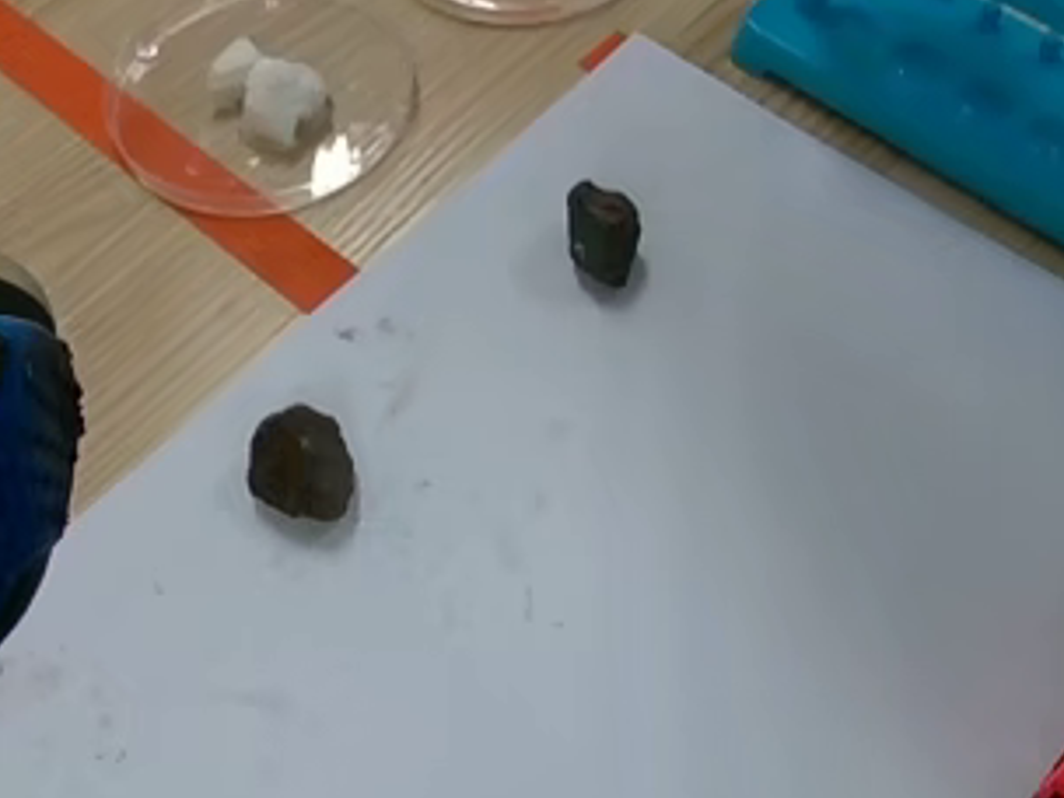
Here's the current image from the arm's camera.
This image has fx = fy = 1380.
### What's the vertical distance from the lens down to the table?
30.5 centimetres

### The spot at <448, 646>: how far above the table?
0.0 centimetres

